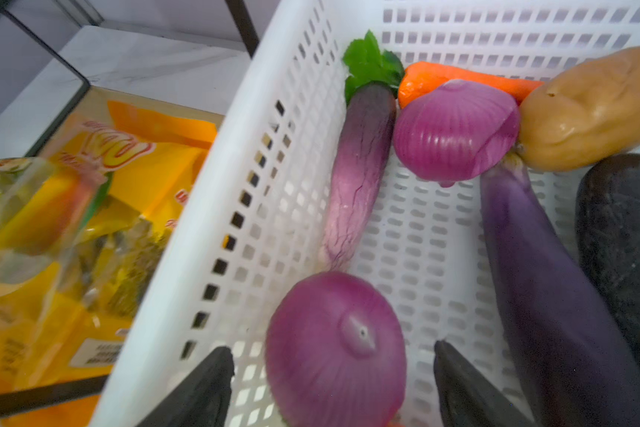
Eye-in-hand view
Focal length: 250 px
### Would the white basket at pixel (x=192, y=213) be cut away before the middle if you cropped the photo bit by bit from its right side?
No.

### If this photo were printed across a two-page spread, which page would the potato at pixel (x=603, y=105) be on, right or left?
Right.

### In the camera image, which way does the gripper travel when it goes straight from the purple onion at pixel (x=324, y=383) over to the long purple eggplant at pixel (x=556, y=286): right or left?
Right.

### After rotating the image 180 degrees, does the purple onion at pixel (x=324, y=383) appear to the left of the long purple eggplant at pixel (x=556, y=286)?
No.

### Would pushing the potato at pixel (x=603, y=105) toward the gripper mean moving it leftward in the camera's view?
Yes.

